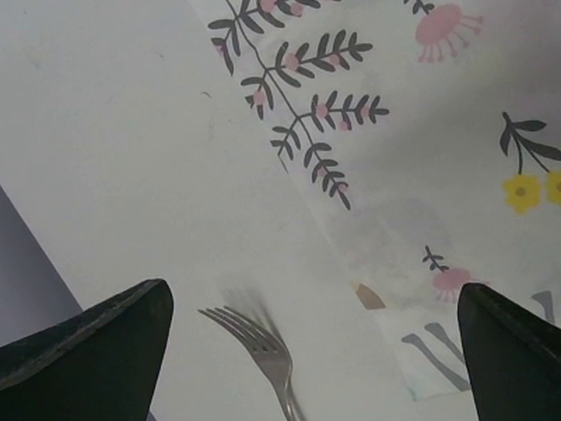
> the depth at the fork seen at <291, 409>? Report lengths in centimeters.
Approximately 31.1 centimeters.
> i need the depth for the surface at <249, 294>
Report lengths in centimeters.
It's about 28.8 centimeters away.
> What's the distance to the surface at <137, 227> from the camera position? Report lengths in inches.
Approximately 12.4 inches.
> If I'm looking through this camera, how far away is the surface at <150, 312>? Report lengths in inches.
It's 5.4 inches away.
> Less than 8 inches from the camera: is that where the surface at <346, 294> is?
No
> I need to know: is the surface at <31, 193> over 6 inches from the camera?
Yes
